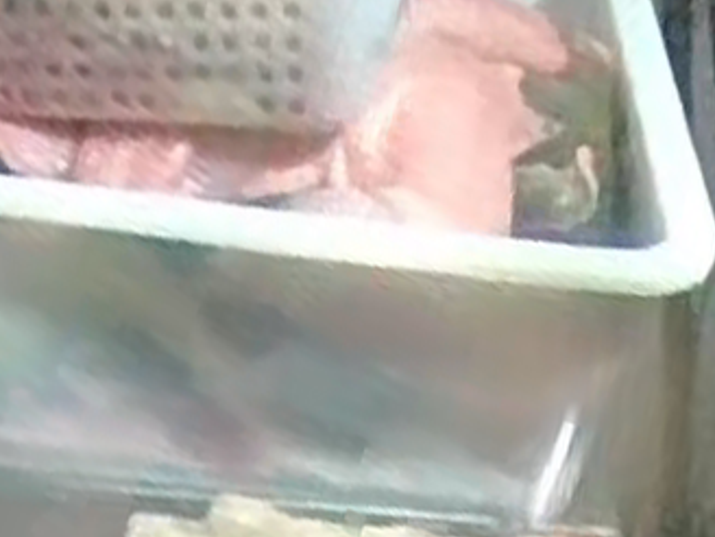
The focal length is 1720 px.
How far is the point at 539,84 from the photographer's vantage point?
825 mm

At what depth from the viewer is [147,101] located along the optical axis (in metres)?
0.669

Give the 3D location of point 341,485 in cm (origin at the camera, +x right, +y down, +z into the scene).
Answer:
(-0.7, 9.5, 75.6)

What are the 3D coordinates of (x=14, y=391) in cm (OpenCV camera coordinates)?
(-14.4, 5.2, 72.2)

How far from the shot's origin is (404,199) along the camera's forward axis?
67.1 cm

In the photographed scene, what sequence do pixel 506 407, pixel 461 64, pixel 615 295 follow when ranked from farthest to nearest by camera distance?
pixel 461 64
pixel 506 407
pixel 615 295

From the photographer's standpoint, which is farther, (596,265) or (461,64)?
(461,64)

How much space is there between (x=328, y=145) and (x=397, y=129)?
0.103 ft

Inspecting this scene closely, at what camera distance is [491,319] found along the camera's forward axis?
66.1 cm

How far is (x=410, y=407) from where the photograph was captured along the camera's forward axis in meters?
0.713

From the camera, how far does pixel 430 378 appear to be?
0.696 meters

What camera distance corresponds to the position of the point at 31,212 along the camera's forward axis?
2.136 ft

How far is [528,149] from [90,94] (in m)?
0.202

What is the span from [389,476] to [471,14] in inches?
9.15

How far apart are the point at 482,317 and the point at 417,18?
17.0 cm

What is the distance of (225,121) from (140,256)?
0.065m

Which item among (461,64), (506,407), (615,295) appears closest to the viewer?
(615,295)

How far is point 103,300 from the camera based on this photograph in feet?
2.240

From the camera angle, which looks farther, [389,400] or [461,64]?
[461,64]

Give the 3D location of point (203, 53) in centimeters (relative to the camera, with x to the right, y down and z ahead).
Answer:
(-5.8, -8.2, 64.8)

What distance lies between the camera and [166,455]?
2.447ft

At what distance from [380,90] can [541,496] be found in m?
0.192

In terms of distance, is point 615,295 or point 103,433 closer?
point 615,295
